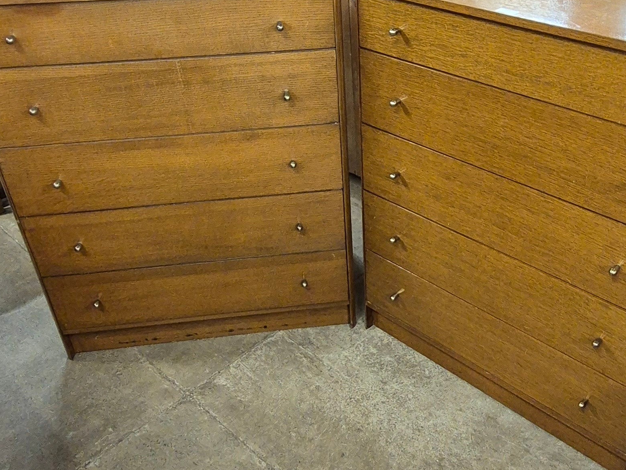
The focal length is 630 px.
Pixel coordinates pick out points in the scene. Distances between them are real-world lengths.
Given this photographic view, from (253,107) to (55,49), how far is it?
46 centimetres

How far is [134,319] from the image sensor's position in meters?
1.95

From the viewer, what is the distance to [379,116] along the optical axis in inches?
61.7

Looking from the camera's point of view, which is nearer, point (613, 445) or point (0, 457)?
point (613, 445)

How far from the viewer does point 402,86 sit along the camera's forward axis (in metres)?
1.47

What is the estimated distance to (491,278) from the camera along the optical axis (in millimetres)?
1515

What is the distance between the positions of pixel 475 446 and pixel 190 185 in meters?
1.00

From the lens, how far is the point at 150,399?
184 cm

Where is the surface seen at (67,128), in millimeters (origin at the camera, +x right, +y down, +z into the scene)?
(-594, -262, 1606)

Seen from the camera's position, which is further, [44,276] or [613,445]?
[44,276]

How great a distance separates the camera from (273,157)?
5.47 ft

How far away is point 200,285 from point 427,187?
74cm

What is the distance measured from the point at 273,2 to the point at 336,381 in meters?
1.03

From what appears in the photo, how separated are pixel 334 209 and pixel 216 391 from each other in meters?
0.61

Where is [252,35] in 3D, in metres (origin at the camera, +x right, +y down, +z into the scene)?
(-0.14, -0.47, 1.50)

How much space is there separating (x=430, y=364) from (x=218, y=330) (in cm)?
66

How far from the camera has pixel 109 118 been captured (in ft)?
5.24

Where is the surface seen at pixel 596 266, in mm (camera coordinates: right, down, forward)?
(591, 67, 1275)

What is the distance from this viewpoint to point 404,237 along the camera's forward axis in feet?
5.55

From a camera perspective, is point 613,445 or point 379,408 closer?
point 613,445

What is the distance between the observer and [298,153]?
1.66 meters
